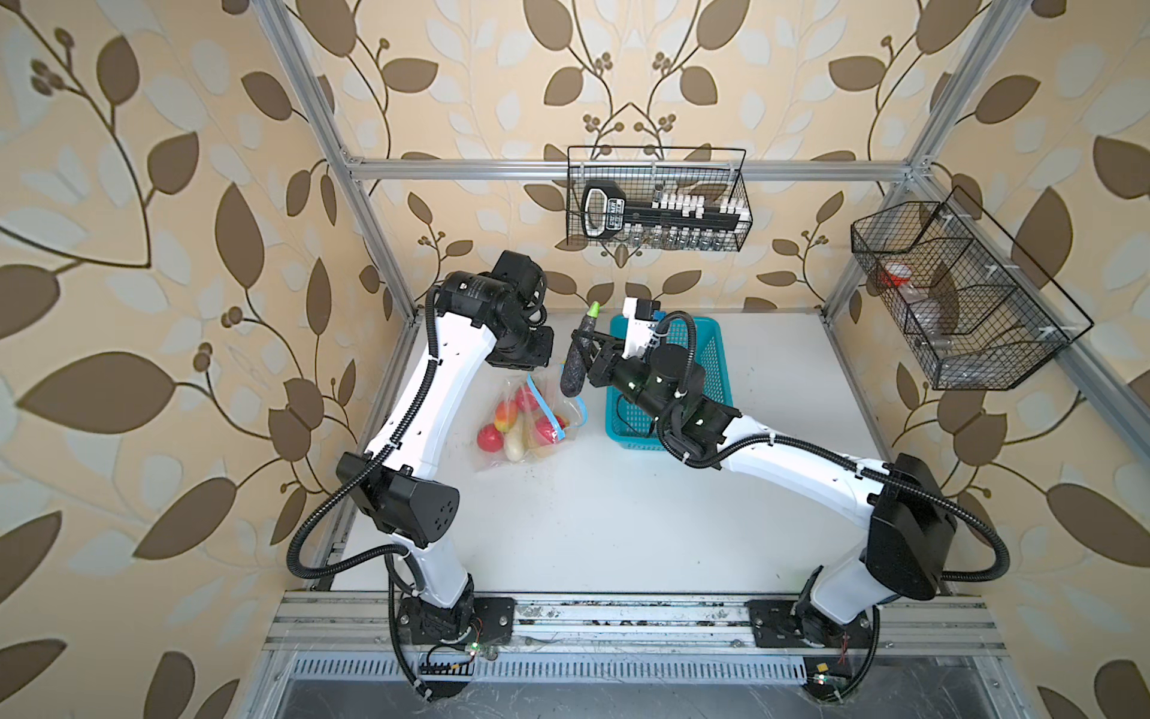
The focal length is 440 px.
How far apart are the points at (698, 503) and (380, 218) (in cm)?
96.6
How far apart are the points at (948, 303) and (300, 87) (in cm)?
123.8
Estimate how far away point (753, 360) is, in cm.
113.9
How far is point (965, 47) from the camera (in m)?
0.776
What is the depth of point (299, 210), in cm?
82.2
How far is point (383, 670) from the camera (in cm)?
71.3
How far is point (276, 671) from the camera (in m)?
0.709
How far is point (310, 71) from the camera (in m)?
0.809
